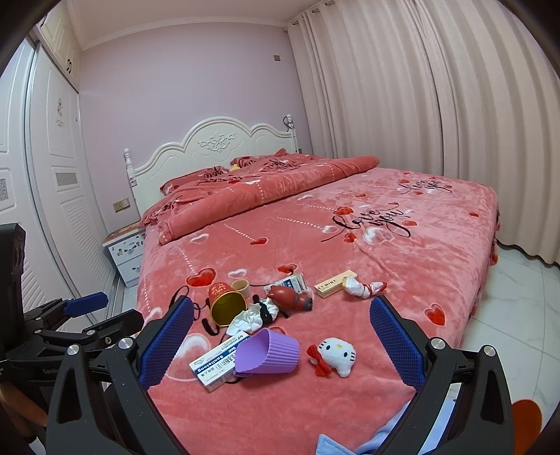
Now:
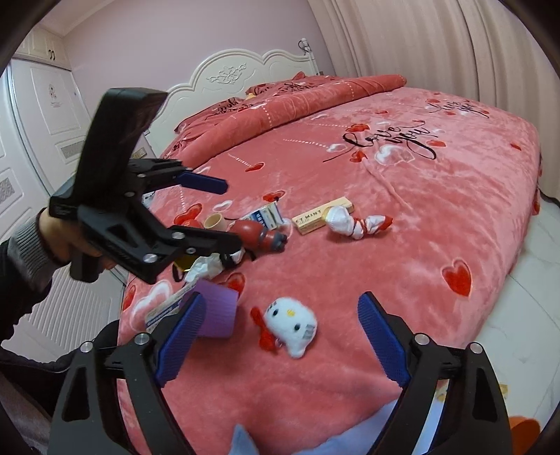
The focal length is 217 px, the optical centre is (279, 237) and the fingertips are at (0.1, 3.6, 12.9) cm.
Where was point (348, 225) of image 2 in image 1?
[360, 289]
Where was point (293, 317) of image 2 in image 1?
[342, 348]
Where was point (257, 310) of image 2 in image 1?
[313, 348]
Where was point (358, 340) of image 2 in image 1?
[382, 360]
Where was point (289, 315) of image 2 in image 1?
[339, 347]
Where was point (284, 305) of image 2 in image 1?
[332, 342]
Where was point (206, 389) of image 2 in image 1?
[277, 415]
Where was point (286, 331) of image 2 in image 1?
[338, 358]
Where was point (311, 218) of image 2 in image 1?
[330, 285]
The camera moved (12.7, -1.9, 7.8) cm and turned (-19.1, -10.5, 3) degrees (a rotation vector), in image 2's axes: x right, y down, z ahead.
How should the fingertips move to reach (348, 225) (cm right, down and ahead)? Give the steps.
In image 1: (360, 289)
Lens distortion: too large to triangulate
Estimated depth ~ 25.9 cm
Right of the camera ~ 8.6 cm
Down from the camera ~ -1.4 cm
From the fingertips = (right, down, depth) - fingertips = (8.6, -1.4, 25.9) - (0.1, 3.6, 12.9) = (8.5, -5.0, 13.0) cm
Is that point where the fingertips would close? no
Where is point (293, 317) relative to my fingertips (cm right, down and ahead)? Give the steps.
In image 1: (342, 348)
Lens distortion: too large to triangulate
Estimated depth ~ 19.4 cm
Right of the camera ~ 1.4 cm
Down from the camera ~ 7.6 cm
From the fingertips = (right, down, depth) - fingertips = (1.4, 7.6, 19.4) - (0.1, 3.6, 12.9) = (1.3, 4.0, 6.5) cm
Is that point where the fingertips would close? no
